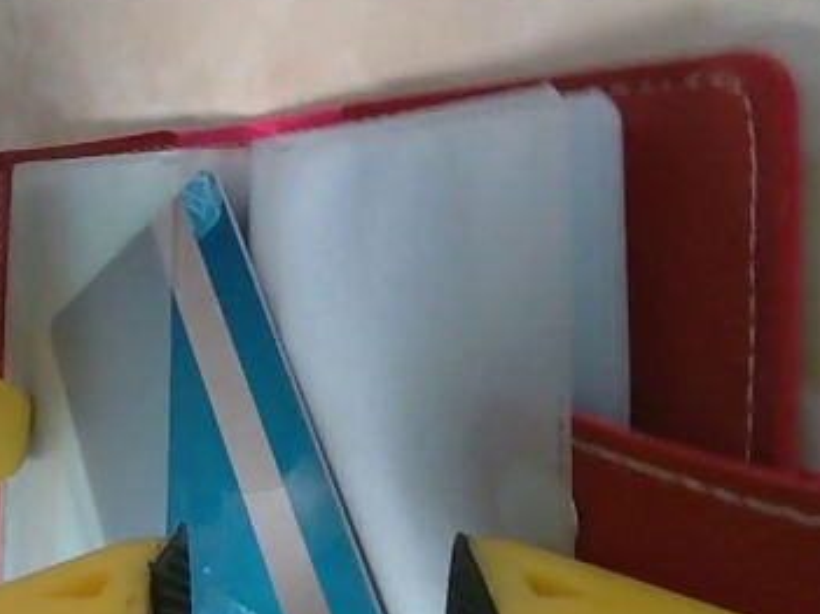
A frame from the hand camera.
Q: Looking at this photo, what's the depth of the red wallet? Reply in plain English.
A: 84 mm from the camera.
Q: If the end effector should aim straight at the red wallet, what in-plane move is needed? Reply in plain English.
A: Just 35 mm to the right and 13 mm up.
